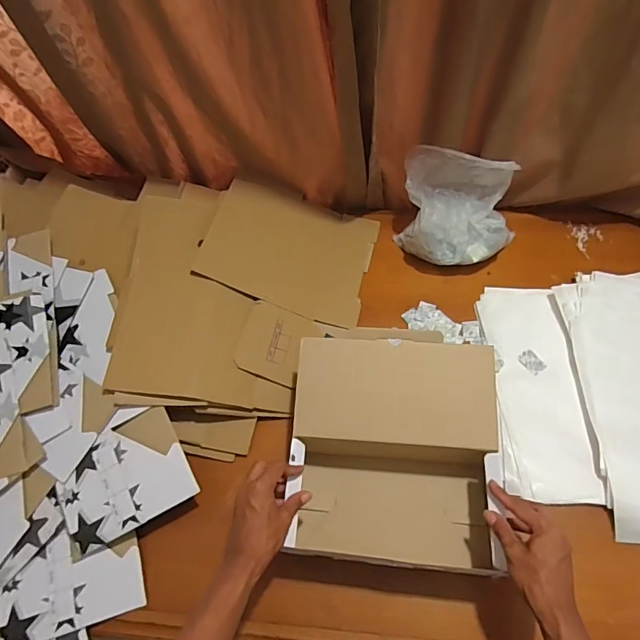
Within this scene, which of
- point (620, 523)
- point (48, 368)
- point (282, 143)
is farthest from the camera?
point (282, 143)

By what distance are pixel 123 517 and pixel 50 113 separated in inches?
31.00

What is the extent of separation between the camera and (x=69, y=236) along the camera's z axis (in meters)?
0.830

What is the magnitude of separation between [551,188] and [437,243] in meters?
0.239

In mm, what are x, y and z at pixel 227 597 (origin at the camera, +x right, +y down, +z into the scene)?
(-94, 282, 454)

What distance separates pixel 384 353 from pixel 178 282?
1.229 feet

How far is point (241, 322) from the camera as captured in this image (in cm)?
77.1

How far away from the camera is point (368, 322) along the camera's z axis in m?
0.828

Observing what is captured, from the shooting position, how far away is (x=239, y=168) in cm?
89.9

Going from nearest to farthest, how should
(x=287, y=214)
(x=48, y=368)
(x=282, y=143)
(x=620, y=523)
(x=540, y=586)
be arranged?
(x=540, y=586) < (x=620, y=523) < (x=48, y=368) < (x=282, y=143) < (x=287, y=214)

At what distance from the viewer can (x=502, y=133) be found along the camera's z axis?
2.557 ft

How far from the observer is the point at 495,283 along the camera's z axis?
83.9 centimetres

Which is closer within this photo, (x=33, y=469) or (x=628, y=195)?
(x=33, y=469)

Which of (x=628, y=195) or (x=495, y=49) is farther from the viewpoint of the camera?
(x=628, y=195)

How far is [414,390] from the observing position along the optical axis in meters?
0.655

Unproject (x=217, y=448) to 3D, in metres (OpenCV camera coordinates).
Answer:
(-0.167, 0.209, 0.728)

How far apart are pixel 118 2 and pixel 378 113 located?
419mm

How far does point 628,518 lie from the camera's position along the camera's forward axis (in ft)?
2.043

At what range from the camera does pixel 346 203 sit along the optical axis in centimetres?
93.6

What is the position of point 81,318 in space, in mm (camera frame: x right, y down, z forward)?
(-402, -2, 752)

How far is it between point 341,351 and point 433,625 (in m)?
0.386

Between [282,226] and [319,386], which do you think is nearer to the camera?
[319,386]

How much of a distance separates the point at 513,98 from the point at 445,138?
4.68 inches
